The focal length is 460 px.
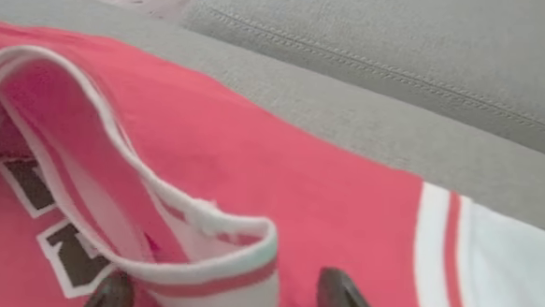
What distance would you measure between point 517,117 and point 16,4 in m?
0.403

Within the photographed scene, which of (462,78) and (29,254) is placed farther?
(462,78)

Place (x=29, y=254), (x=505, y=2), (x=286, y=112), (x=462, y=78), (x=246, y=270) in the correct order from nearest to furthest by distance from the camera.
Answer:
(x=246, y=270), (x=29, y=254), (x=286, y=112), (x=462, y=78), (x=505, y=2)

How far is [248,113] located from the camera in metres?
0.161

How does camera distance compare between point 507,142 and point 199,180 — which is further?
point 507,142

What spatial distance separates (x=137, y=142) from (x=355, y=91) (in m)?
0.198

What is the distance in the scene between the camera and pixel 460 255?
130mm

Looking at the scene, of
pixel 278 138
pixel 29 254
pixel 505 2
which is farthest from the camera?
pixel 505 2

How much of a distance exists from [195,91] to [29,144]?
2.46 inches

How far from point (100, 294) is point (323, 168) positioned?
8.0cm

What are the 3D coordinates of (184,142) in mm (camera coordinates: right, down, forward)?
(-26, -3, 135)

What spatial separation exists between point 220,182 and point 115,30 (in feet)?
0.616

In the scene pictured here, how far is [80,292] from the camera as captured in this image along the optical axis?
10.2 cm

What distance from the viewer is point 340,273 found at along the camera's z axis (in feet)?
0.329

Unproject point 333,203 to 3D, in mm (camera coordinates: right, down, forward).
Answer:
(17, 15, 136)

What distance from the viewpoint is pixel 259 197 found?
0.426ft

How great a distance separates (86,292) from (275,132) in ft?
0.265

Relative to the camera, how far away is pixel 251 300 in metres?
0.086

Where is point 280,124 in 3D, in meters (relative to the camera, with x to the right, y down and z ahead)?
(0.002, -0.009, 0.163)

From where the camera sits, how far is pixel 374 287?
115 millimetres

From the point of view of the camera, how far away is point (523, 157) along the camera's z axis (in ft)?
0.946

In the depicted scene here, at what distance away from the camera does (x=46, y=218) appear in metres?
0.115
